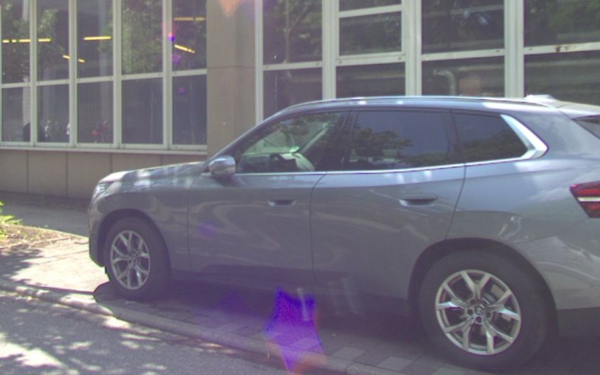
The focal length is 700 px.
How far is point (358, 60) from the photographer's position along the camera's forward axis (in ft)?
30.5

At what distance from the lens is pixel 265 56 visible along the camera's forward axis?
10.2 metres

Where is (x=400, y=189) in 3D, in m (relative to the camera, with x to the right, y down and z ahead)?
(0.63, 0.00, 4.72)

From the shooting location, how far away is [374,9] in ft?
30.0

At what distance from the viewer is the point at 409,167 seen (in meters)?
4.69

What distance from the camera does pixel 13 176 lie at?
42.9ft

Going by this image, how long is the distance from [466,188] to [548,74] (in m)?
4.61

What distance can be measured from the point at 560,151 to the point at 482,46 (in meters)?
4.43

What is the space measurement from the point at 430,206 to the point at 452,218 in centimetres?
16

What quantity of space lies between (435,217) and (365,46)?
547cm

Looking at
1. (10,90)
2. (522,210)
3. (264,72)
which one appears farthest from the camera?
(10,90)

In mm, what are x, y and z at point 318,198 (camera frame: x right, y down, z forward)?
(116, 69, 4933)

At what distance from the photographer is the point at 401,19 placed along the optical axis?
9.45 m

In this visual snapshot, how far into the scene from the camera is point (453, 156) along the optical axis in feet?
15.5

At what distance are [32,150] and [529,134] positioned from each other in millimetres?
10318

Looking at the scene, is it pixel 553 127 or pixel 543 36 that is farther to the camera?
pixel 543 36

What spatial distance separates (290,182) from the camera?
16.8 ft

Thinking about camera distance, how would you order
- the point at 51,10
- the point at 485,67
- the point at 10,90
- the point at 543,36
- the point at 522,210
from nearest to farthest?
1. the point at 522,210
2. the point at 543,36
3. the point at 485,67
4. the point at 10,90
5. the point at 51,10

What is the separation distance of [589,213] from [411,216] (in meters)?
0.97

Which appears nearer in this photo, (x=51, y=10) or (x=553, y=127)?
(x=553, y=127)

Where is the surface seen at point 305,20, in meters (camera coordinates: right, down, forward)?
(0.07, -2.27, 9.77)

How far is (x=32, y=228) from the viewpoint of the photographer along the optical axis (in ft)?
30.6

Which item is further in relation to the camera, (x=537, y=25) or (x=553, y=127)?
(x=537, y=25)
